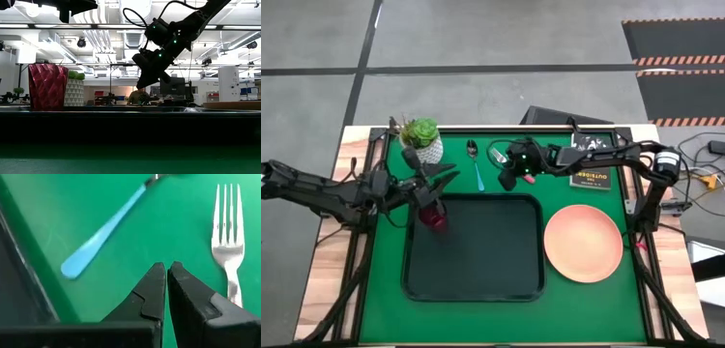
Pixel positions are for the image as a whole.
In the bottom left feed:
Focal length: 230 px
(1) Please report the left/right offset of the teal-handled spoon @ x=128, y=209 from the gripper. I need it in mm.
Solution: Left: 32 mm
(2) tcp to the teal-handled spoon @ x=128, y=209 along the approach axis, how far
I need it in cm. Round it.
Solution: Roughly 15 cm
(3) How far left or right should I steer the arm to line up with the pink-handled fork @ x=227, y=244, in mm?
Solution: Right: 66 mm
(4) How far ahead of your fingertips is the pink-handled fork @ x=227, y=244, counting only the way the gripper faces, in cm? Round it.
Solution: Roughly 11 cm
